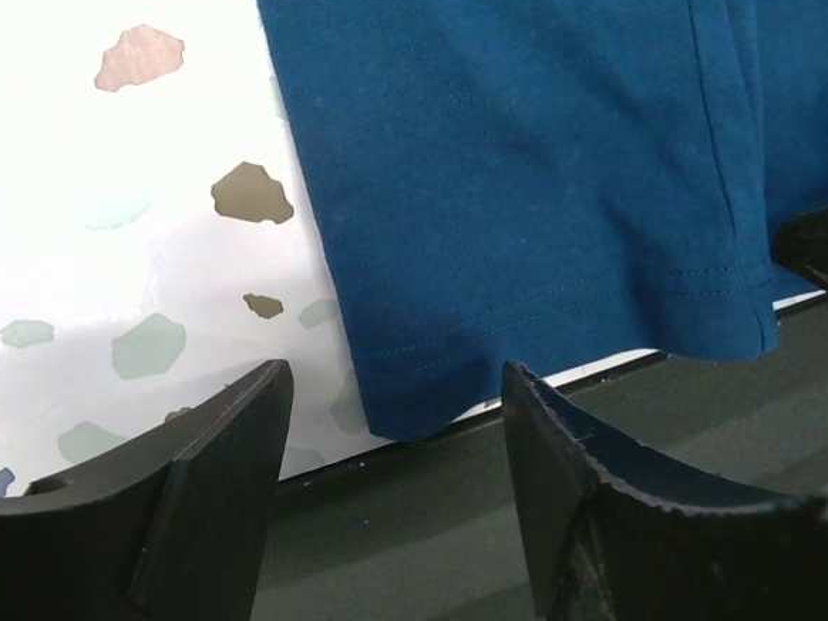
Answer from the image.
Should the TCP slide left or right to align with the navy cloth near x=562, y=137? -> right
What distance separates the navy cloth from the camera? Roughly is fine. -> 153 mm
